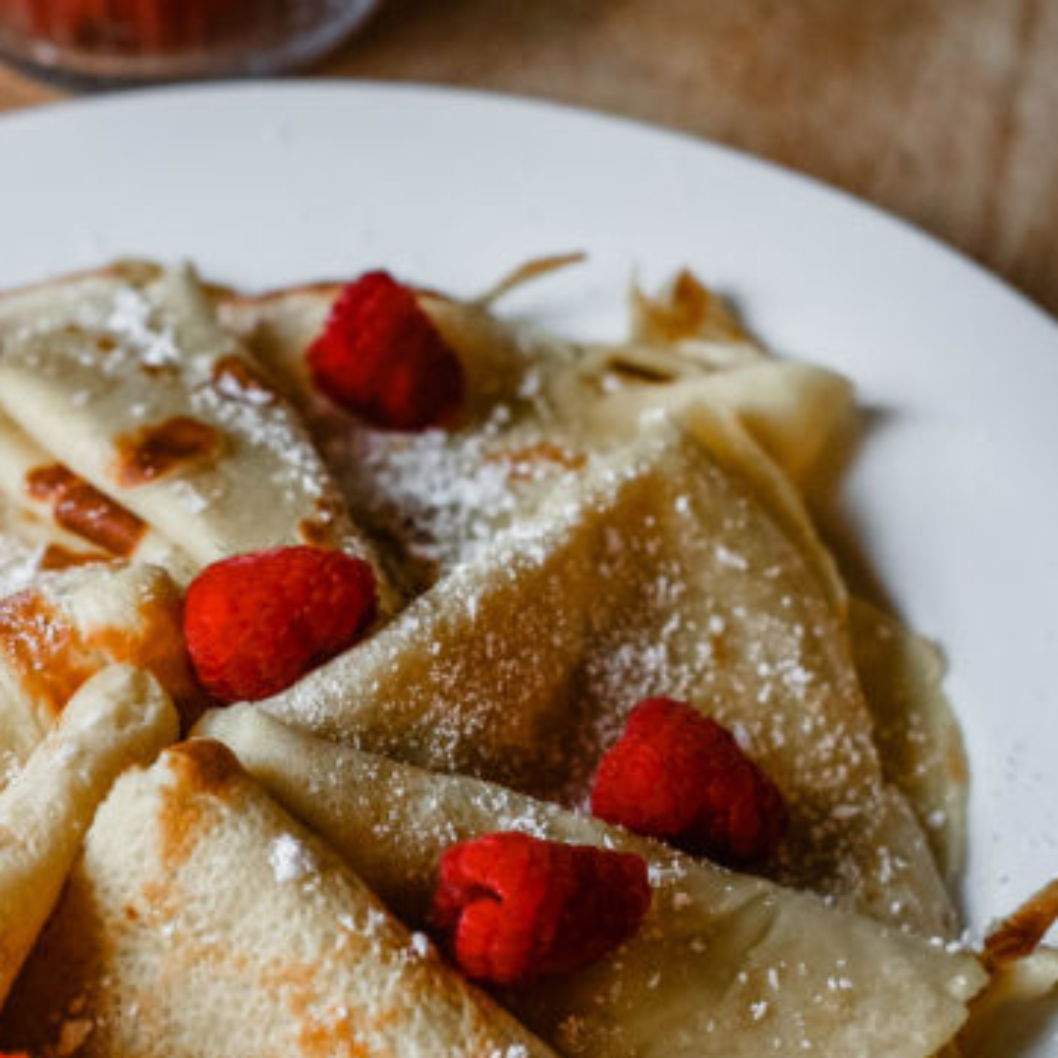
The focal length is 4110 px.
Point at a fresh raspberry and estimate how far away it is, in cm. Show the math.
Location: (537, 906)
Edges: (434, 912), (643, 897)
Apparent span = √((643 - 434)² + (912 - 897)²) = 210 px
Physical span ≈ 2.4 cm
Depth = focal length · physical span / apparent span = 4110 · 2.4 / 210 = 47.0 cm
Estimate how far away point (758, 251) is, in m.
0.576
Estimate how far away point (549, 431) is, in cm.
55.1
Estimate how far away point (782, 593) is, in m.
0.522
